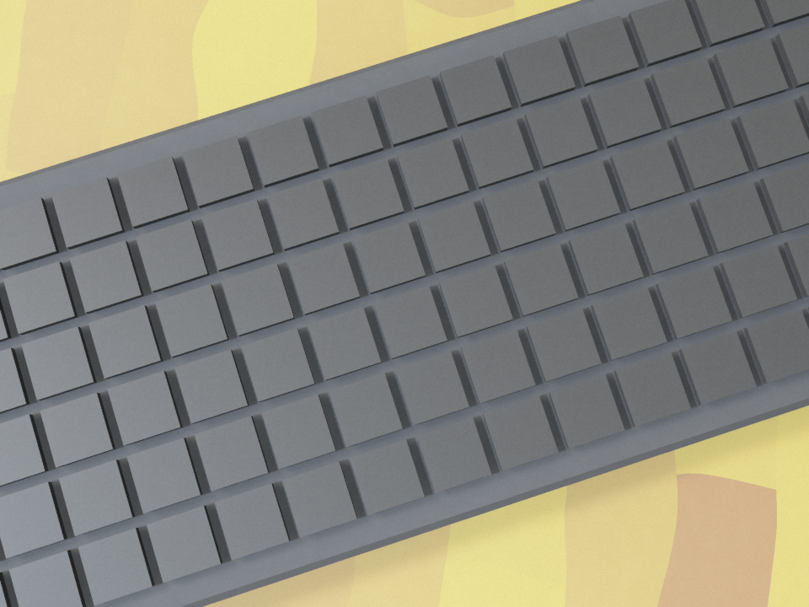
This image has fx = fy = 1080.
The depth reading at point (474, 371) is 30 centimetres.
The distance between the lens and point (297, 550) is 29 centimetres.
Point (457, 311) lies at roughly 30 centimetres from the camera.
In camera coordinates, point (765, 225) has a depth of 30 centimetres.
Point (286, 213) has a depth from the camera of 30 centimetres.
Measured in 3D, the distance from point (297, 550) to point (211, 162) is 11 centimetres.
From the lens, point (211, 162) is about 30 centimetres away.
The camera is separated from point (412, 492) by 29 centimetres.
